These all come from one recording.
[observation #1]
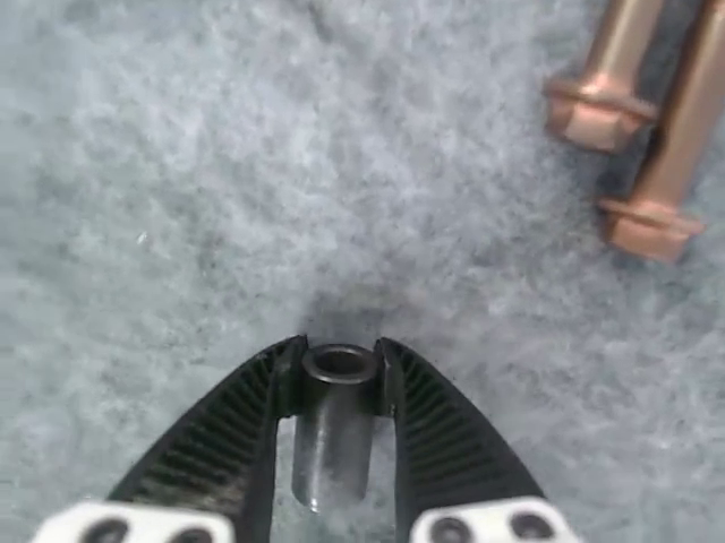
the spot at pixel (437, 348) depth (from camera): 12.8 cm
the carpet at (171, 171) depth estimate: 11.6 cm
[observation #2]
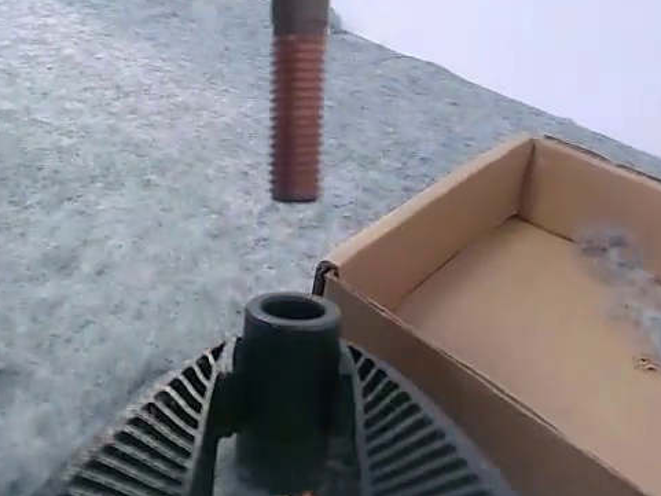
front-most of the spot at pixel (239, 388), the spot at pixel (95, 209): the spot at pixel (239, 388)
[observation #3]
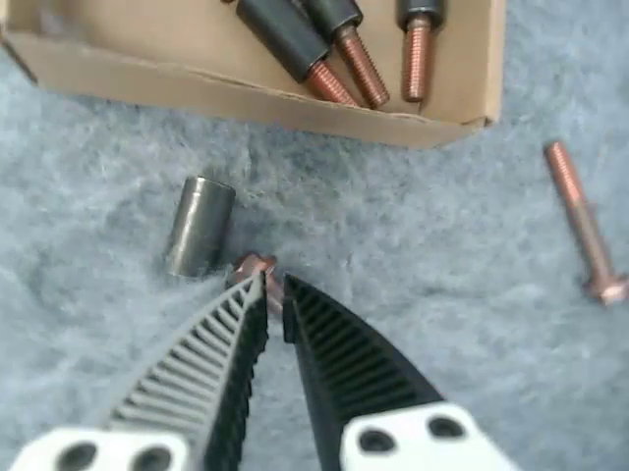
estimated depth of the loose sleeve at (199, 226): 13.8 cm
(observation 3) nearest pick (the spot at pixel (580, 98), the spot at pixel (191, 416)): the spot at pixel (191, 416)
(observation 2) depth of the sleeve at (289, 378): 11.6 cm
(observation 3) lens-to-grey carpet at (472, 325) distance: 17.4 cm
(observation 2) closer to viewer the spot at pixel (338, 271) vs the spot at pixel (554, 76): the spot at pixel (338, 271)
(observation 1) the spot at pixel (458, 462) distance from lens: 8.9 cm
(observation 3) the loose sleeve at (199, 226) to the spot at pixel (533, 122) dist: 14.4 cm
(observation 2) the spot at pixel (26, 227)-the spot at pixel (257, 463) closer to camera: the spot at pixel (257, 463)
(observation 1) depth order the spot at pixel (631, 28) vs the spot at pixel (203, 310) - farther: the spot at pixel (203, 310)
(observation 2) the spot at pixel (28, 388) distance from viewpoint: 18.8 cm
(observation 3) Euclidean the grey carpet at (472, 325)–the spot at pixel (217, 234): 10.4 cm
